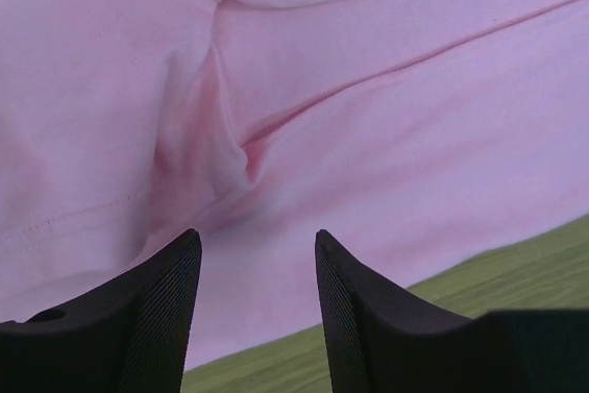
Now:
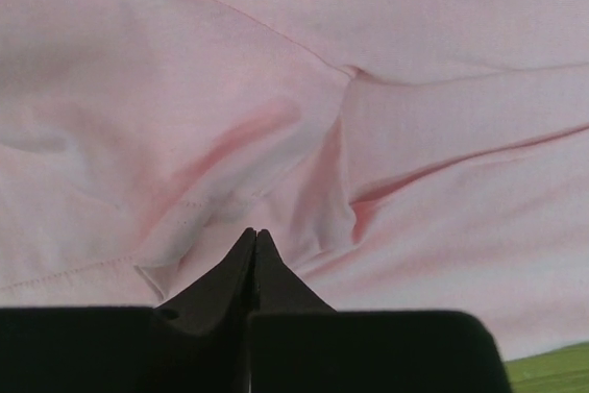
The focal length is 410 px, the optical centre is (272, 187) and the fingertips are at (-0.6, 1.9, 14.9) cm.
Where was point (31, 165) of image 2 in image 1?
out of view
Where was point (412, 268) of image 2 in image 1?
[313, 204]
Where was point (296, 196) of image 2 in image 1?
[181, 141]
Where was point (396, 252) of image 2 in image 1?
[296, 190]
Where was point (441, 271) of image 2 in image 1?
[343, 204]
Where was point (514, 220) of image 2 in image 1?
[403, 144]
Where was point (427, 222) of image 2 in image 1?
[322, 155]
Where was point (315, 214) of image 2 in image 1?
[203, 158]
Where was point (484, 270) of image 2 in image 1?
[383, 198]
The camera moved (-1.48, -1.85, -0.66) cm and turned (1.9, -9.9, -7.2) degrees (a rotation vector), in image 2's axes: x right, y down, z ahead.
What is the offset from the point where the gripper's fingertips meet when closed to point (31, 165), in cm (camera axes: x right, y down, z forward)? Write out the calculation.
Match in image 1: out of view, so can't triangulate
Depth ≈ 16.4 cm
Right of the camera ≈ -9.8 cm
Down from the camera ≈ -0.9 cm
Offset = (right, down, depth) − fingertips = (-9.8, -0.9, 16.4) − (-0.6, 1.9, 14.9) = (-9.2, -2.8, 1.5) cm
Between the fingers? no
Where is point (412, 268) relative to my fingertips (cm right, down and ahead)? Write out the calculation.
Match in image 1: (313, 204)
Lens distortion: small
Corrected for the turn = (313, 204) rotated by (-1.9, 9.9, 7.2) degrees = (383, 228)
Shift in y = 228 − 268 = -40 px
Pixels from centre = 228 − 187 = 41 px
Depth = (focal length × move down − pixels from centre × move ahead) / shift = (410 × (-1.85) − 41 × (-0.66)) / (-40) = (-758.5 − (-27.06)) / (-40) = -731.44 / (-40) = 18.3 cm
Right of the camera = (x − centre x) × depth / focal length = (412 − 272) × 18.3 / 410 = 6.2 cm
Down from the camera = (y − centre y) × depth / focal length = (268 − 187) × 18.3 / 410 = 3.6 cm
Offset = (right, down, depth) − fingertips = (6.2, 3.6, 18.3) − (-0.6, 1.9, 14.9) = (6.8, 1.7, 3.4) cm
Between the fingers? no
